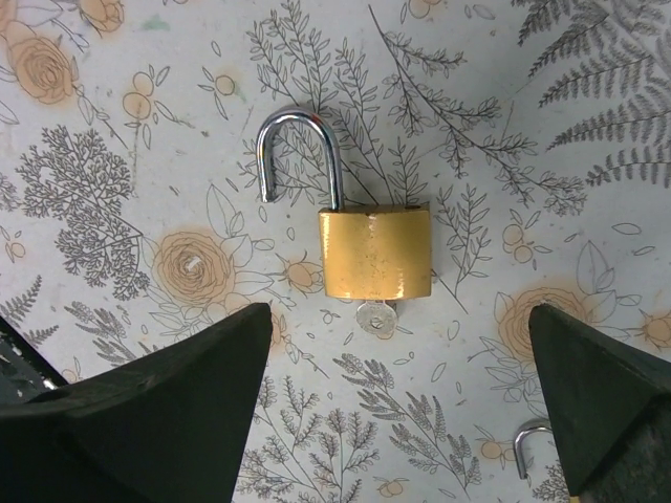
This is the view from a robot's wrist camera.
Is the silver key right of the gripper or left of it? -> left
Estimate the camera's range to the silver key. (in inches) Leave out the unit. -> 8.7
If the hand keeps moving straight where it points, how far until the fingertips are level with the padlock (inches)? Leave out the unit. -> 1.8
